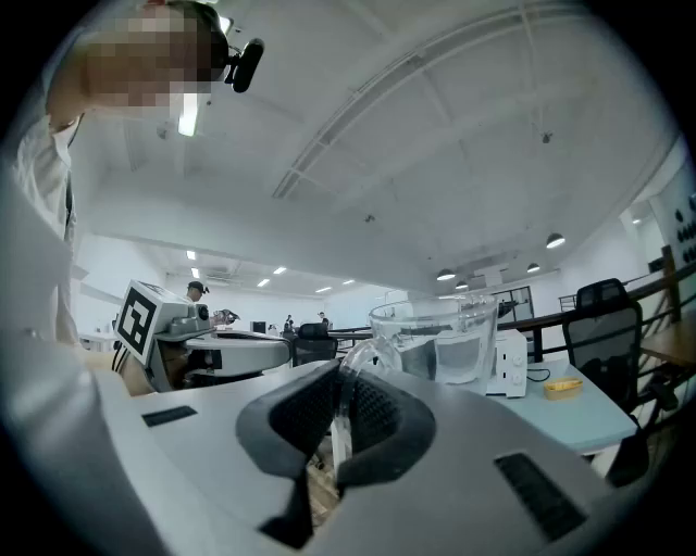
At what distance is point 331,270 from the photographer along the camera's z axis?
3411 millimetres

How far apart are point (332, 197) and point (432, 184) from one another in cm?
196.5

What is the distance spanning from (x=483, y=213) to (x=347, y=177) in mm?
3490

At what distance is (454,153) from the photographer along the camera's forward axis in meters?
2.02

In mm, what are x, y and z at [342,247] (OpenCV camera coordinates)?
(-126, -689, 3557)

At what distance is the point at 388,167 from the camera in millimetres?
2393

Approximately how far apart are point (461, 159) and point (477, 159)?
1.064 ft

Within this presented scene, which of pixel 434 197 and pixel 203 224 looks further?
pixel 434 197

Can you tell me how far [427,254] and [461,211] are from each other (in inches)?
85.80

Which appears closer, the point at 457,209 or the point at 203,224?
the point at 203,224

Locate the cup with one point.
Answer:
[442,341]

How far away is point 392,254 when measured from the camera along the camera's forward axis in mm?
4629

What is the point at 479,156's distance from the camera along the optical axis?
197.4cm

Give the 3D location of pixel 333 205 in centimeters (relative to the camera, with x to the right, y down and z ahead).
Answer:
(-30.1, -151.8, 325.5)

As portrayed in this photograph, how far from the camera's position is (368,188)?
2818mm

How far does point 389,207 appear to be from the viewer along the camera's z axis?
11.095 ft

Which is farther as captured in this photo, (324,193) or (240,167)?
(324,193)

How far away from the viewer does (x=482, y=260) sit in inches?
209.67
